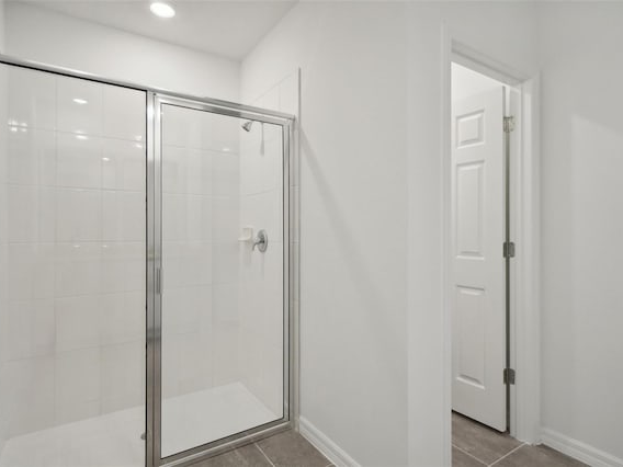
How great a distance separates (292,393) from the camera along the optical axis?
2.11m

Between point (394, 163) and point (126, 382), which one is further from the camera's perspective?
point (126, 382)

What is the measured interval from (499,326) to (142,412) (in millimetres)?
2120

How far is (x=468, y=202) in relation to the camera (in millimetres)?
2157

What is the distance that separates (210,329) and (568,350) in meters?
1.90

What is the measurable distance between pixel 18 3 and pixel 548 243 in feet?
11.0

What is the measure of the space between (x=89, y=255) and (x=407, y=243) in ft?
6.18

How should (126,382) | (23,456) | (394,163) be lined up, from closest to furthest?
1. (394,163)
2. (23,456)
3. (126,382)

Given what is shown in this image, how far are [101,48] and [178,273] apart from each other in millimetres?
1704

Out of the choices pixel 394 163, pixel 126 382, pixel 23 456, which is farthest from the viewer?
pixel 126 382

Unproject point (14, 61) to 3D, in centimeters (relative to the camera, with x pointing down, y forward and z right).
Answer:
(-69, 144, -119)

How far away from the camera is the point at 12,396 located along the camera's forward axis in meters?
1.88

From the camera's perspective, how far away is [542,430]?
74.6 inches

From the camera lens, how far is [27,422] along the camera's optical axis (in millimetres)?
1955

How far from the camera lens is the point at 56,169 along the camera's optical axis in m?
2.01

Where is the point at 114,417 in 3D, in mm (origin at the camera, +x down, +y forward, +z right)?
(1115, 2158, -1194)

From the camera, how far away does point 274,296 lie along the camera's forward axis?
2.10 m

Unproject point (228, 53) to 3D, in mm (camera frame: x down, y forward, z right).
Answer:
(-1397, 2739, -640)

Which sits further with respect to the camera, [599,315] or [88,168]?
[88,168]

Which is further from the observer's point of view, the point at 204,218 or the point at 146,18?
the point at 146,18

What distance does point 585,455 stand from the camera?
1.72 m

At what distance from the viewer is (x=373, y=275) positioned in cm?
157

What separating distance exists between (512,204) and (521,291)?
1.57ft
